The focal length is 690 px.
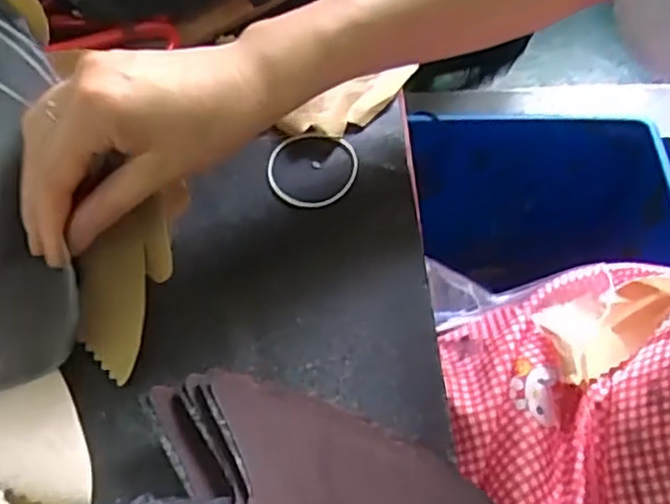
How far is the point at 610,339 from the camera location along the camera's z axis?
0.464m

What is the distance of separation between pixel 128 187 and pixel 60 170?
31mm

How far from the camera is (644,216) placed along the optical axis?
1.026 meters

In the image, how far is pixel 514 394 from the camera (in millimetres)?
430

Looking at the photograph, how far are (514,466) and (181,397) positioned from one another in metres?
0.200

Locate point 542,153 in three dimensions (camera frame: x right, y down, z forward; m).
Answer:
(0.273, -0.130, 0.905)

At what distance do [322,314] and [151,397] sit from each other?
0.103 m

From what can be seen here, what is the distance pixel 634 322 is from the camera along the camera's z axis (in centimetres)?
44.0

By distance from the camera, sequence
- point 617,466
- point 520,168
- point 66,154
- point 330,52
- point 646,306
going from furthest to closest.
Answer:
point 520,168 → point 646,306 → point 617,466 → point 330,52 → point 66,154

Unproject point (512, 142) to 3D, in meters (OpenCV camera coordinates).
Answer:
(0.227, -0.140, 0.878)

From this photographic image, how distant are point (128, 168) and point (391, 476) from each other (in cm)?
19.1

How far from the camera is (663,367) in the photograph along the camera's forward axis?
1.302 ft

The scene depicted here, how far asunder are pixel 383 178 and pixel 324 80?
9.0 centimetres

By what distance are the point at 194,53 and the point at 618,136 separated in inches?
27.73

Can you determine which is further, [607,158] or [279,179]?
[607,158]

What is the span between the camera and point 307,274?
39.7cm

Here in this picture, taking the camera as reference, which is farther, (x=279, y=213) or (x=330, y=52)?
(x=279, y=213)

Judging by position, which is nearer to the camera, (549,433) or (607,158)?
(549,433)

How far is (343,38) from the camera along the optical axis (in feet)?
1.125

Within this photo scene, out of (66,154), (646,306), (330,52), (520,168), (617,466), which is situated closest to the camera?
(66,154)

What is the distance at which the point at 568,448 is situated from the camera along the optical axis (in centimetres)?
42.5

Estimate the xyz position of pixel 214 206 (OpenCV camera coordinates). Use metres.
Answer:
(-0.071, -0.027, 0.407)

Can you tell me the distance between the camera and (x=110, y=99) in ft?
1.001
